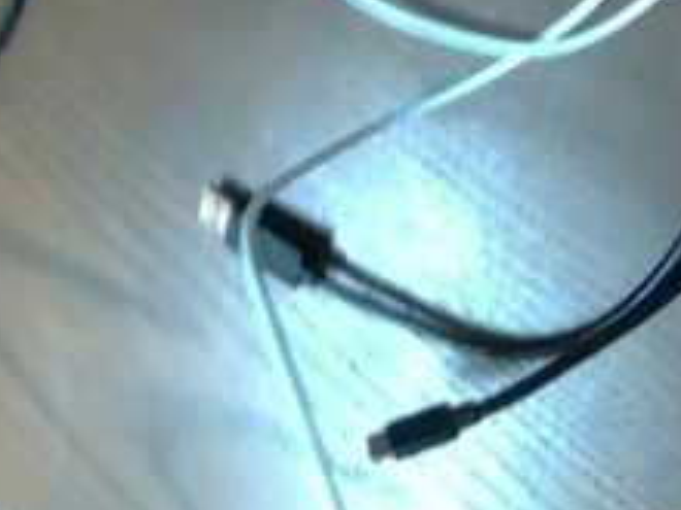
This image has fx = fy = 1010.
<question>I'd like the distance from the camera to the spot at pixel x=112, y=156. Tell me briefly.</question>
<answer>32.4 cm or so.</answer>
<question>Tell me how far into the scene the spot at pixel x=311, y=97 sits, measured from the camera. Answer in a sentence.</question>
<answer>The spot at pixel x=311, y=97 sits about 28.6 cm away.</answer>
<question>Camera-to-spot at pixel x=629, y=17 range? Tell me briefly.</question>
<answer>Approximately 24.1 cm.</answer>
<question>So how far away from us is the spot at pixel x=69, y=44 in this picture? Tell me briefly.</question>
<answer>Maybe 32.1 cm.</answer>
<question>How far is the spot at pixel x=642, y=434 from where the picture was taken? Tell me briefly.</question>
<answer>Estimated at 26.6 cm.</answer>
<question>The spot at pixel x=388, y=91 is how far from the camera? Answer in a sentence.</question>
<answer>It's about 27.5 cm away.</answer>
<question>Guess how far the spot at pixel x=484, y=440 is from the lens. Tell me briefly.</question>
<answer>28.8 cm, roughly.</answer>
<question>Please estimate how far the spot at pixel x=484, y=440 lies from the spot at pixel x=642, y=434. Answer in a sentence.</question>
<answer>That's roughly 4.5 cm.</answer>
